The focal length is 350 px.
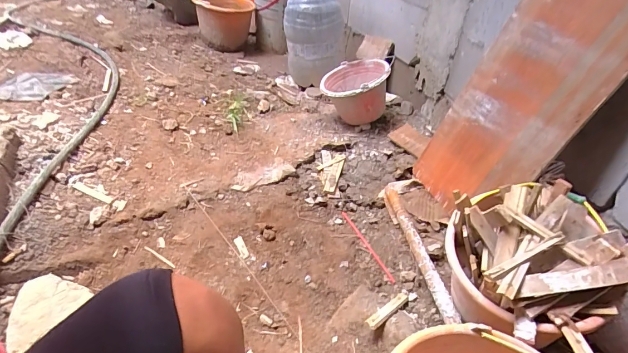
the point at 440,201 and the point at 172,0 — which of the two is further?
the point at 172,0

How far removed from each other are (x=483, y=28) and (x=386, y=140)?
1.500 ft

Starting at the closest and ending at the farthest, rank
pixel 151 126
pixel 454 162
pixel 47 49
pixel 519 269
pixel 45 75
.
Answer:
pixel 519 269 → pixel 454 162 → pixel 151 126 → pixel 45 75 → pixel 47 49

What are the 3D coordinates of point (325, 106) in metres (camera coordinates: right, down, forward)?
(0.050, -0.304, 1.528)

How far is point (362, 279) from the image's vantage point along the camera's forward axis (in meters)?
0.852

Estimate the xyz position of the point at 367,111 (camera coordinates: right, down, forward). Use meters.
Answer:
(0.203, -0.245, 1.330)

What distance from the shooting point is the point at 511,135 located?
842 millimetres

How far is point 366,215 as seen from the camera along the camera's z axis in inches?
40.97

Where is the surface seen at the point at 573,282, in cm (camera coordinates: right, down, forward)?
(39.8, 16.3, 54.1)

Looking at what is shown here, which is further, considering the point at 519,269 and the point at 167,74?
the point at 167,74

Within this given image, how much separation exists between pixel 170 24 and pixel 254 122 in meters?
1.357

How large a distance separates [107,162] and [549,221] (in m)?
1.161

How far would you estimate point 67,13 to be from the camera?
7.067 feet

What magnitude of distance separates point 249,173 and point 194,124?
1.283ft

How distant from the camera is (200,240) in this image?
35.12 inches

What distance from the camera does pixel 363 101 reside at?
1255 millimetres

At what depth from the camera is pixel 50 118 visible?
1304 millimetres

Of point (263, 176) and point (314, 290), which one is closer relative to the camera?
point (314, 290)

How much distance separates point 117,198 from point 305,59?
98.0 cm

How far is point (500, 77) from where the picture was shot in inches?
35.12

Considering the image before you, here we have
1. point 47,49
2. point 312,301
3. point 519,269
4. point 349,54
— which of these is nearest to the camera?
point 519,269

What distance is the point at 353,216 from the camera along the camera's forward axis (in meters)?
1.035

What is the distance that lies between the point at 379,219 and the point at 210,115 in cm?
78.4
